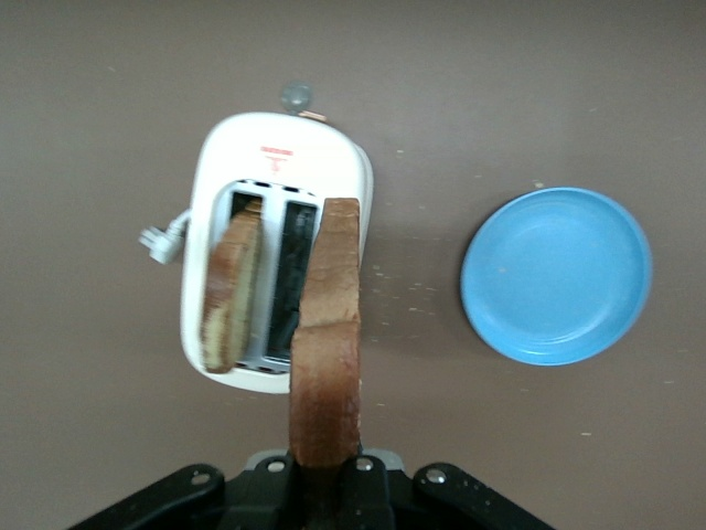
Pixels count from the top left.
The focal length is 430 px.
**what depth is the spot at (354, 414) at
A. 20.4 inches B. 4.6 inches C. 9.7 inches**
B

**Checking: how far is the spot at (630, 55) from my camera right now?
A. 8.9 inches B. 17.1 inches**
B

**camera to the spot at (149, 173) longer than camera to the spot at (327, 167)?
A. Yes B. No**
A

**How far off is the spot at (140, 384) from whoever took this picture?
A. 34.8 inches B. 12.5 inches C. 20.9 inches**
C

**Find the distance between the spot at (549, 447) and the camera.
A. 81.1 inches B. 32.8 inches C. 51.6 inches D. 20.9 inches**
D

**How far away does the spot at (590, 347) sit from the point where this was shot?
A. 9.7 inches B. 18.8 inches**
B

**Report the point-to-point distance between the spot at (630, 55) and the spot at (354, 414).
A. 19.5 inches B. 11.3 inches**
A

